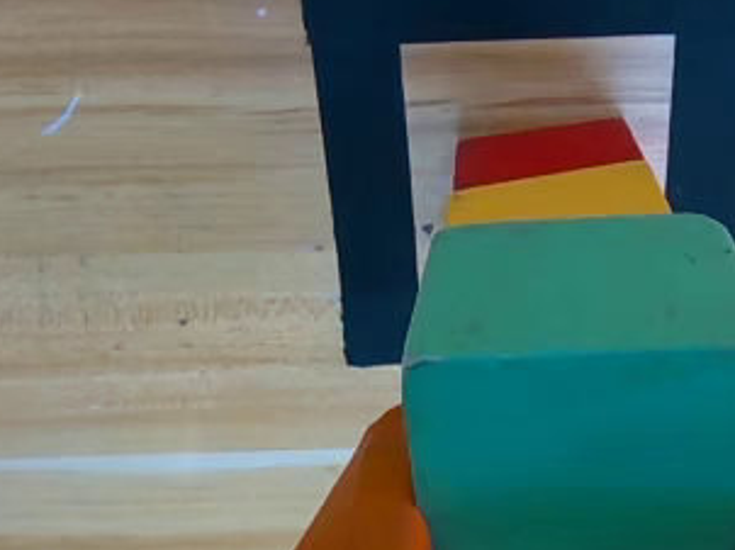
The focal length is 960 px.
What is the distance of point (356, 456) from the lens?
124 millimetres

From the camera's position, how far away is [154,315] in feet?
0.851

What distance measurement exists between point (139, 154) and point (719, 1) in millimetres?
138

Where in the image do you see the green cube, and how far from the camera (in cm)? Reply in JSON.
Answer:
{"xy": [595, 424], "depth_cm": 10.4}

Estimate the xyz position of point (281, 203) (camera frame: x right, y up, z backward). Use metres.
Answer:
(-0.020, 0.017, -0.243)

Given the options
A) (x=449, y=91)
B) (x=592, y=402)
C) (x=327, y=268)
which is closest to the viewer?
(x=592, y=402)

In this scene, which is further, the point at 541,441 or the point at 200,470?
the point at 200,470

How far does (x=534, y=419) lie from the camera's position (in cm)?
10.5

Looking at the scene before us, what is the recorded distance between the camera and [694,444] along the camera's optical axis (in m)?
0.102

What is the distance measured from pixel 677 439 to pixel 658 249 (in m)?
0.028

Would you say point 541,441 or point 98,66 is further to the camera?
point 98,66

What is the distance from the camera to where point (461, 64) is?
0.223m

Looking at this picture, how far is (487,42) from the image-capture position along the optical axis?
0.724 ft

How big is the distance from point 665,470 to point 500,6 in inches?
5.48

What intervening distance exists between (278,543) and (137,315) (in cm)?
8.1

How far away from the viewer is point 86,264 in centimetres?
25.5

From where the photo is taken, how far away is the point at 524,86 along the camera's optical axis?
22.4 cm

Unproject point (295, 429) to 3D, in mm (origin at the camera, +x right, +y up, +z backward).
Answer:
(-19, -43, -270)
